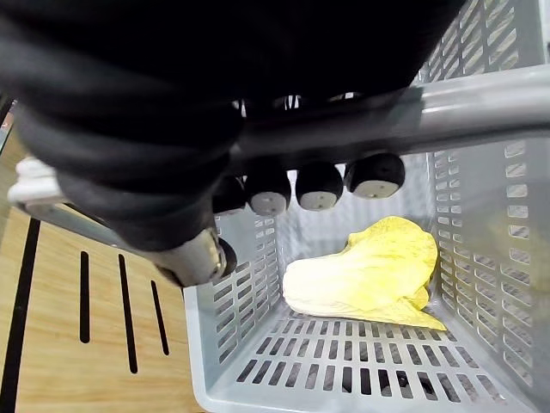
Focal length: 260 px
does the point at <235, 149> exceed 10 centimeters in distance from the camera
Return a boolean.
False
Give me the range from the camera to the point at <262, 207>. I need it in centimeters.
10.0
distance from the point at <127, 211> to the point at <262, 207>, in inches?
2.0
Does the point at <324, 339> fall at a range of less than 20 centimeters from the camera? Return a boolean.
False
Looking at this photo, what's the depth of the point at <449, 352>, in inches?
9.5
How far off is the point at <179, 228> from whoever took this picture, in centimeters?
6.6
